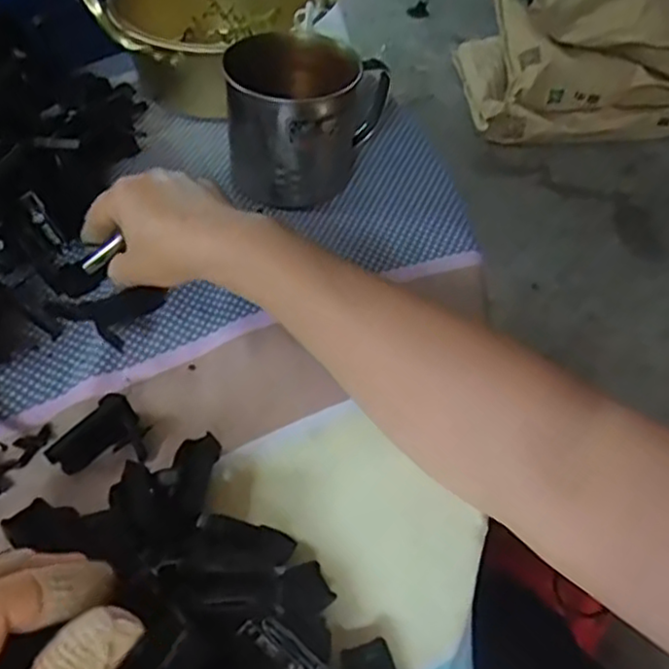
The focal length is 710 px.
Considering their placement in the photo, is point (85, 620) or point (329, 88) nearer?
point (85, 620)

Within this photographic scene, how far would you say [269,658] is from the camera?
0.27 meters

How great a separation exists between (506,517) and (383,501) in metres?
0.06

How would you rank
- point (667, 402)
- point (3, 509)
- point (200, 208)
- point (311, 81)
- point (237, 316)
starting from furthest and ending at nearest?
point (667, 402) → point (311, 81) → point (237, 316) → point (200, 208) → point (3, 509)

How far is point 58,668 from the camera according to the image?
7.81 inches

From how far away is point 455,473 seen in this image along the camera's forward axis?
353 mm

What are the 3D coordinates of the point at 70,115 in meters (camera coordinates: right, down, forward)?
(-0.185, -0.154, 0.499)

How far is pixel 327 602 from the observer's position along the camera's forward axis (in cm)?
31.9

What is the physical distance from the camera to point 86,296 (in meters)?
0.46

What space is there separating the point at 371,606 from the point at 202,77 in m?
0.42

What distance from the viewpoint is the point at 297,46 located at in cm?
49.6

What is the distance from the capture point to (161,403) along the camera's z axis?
15.59 inches

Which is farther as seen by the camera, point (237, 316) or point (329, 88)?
point (329, 88)

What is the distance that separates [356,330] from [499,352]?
0.240ft

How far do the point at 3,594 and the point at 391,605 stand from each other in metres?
0.19

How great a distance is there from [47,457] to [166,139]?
30.4 cm

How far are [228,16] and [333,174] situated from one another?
0.23 m

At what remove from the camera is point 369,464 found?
1.218 ft

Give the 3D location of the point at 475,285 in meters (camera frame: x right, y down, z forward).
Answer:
(0.091, -0.032, 0.462)

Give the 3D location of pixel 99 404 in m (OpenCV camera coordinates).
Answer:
(-0.125, 0.037, 0.379)

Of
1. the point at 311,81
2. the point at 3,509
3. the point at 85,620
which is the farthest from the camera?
the point at 311,81

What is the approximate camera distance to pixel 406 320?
1.153 ft

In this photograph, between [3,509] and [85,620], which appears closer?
[85,620]
